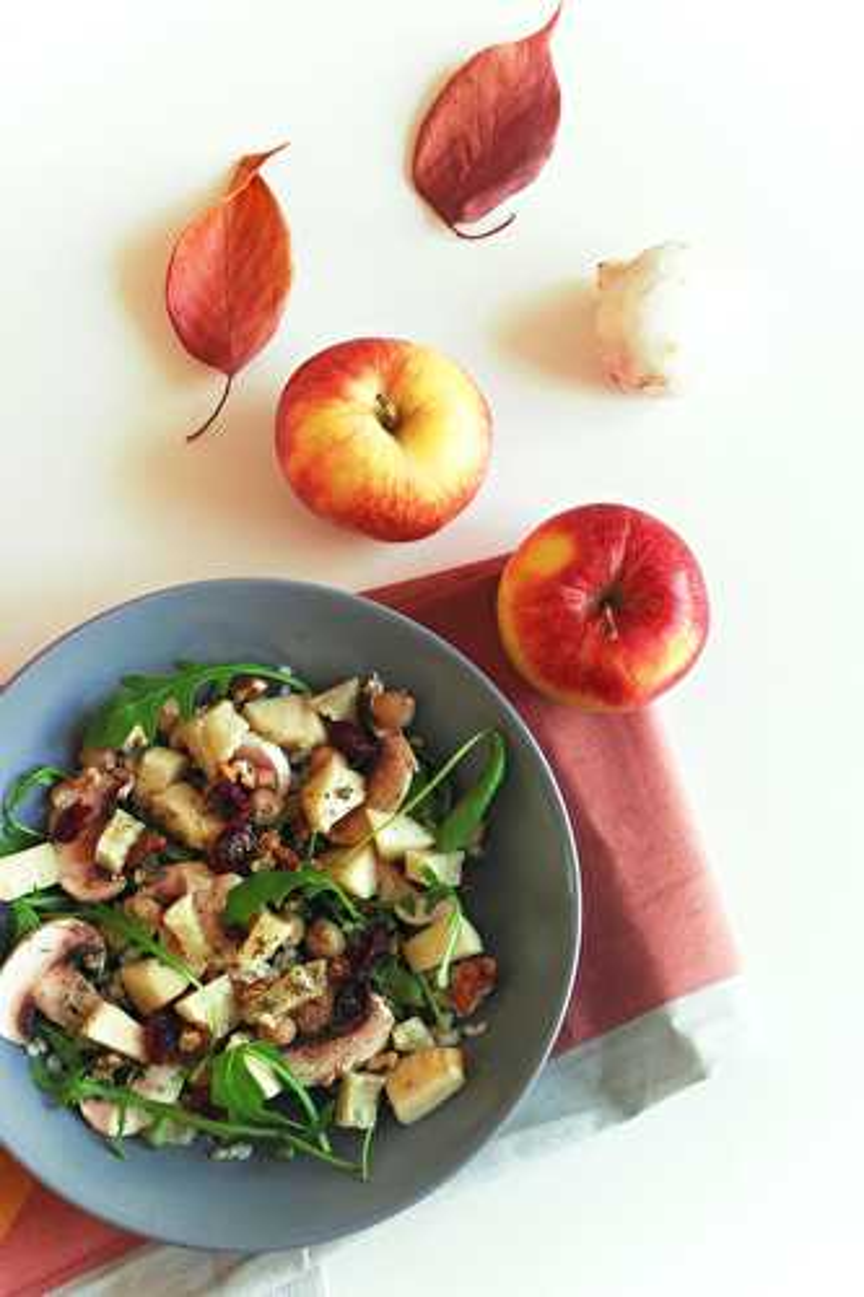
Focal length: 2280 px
Estimate the physical length of the diced apple cube near (286,722) from the picture.
3.0cm
Of the red autumn leaf near (232,276) and the sliced mushroom near (343,1049), name the bigger one.
the red autumn leaf
Tell me the distance between the camera and the green leafy greens near (167,688).
78.9cm
what length is the garlic bulb near (644,317)
5.4cm
check: width of the red autumn leaf near (232,276) < 8cm? (yes/no)
yes
For my lab report, what is the width of the diced apple cube near (286,722)?
1.8cm
